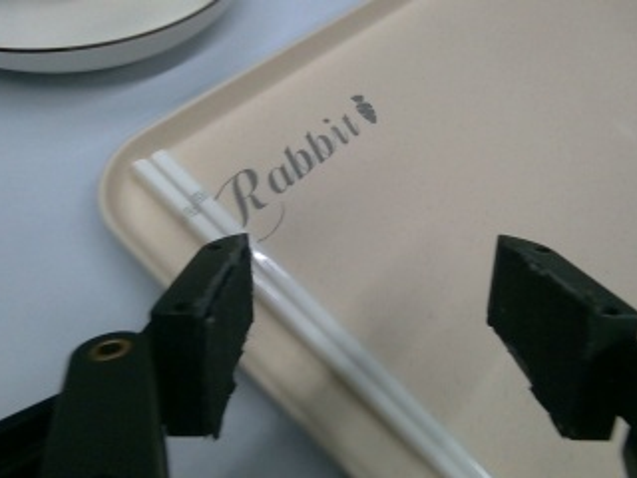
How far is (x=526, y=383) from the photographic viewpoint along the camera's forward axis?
15.1 cm

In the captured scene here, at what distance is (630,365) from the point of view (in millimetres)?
67

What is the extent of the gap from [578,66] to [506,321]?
22.5 centimetres

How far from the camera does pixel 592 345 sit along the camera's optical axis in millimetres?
68

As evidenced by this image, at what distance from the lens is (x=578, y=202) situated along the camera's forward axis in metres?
0.194

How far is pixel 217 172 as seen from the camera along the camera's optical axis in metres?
0.190

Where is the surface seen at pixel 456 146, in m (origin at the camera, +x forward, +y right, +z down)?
(0.208, 0.067, -0.045)

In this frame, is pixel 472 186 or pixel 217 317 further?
pixel 472 186

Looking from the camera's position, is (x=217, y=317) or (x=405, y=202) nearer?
(x=217, y=317)

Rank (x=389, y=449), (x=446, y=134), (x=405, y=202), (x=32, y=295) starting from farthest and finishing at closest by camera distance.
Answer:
(x=446, y=134)
(x=405, y=202)
(x=32, y=295)
(x=389, y=449)

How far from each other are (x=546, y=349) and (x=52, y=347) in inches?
6.02

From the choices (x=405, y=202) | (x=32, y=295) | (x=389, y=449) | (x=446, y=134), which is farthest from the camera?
(x=446, y=134)

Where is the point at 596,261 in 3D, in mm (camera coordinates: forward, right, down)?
(179, 118, 10)

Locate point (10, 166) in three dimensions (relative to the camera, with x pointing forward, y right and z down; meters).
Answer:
(0.188, -0.131, -0.031)

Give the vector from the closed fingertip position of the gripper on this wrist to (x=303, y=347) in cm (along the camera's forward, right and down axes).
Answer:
(4.0, -1.9, 3.1)

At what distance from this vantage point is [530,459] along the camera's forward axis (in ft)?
0.456

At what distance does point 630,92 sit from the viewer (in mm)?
238

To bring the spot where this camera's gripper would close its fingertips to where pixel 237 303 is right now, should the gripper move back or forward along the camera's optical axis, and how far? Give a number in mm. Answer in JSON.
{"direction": "back", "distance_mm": 29}

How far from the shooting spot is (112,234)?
0.174 meters

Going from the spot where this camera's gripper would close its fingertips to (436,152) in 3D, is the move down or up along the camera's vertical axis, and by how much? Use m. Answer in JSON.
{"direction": "up", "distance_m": 0.049}

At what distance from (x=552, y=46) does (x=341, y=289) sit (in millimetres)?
211

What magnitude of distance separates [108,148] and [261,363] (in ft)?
0.397

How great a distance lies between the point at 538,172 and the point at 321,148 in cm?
10.4

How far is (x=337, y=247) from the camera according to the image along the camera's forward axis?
17.5 cm

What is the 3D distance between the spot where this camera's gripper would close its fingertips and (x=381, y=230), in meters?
0.070

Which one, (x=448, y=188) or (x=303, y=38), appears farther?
(x=303, y=38)

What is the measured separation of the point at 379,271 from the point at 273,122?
90 millimetres
